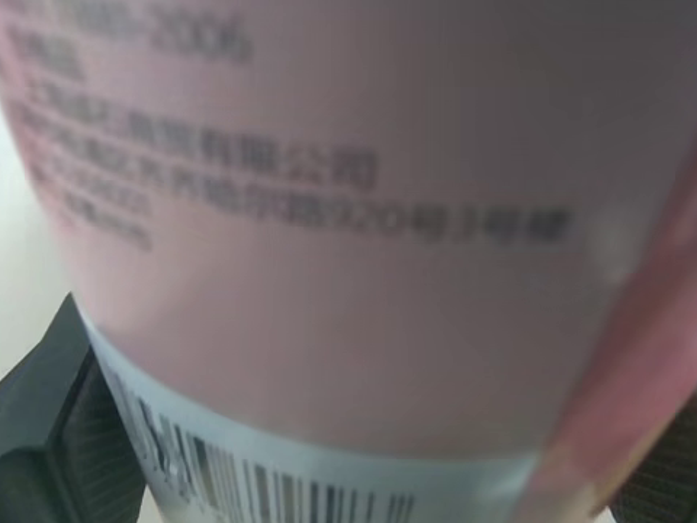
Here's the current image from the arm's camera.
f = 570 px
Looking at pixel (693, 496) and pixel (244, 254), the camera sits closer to pixel (244, 254).
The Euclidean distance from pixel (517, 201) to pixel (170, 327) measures 31 mm.
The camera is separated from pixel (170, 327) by 50 mm.
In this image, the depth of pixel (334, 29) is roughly 33 mm.
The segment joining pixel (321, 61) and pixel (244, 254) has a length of 15 mm.
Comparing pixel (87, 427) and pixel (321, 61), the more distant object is pixel (87, 427).
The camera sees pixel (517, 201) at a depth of 39 mm.
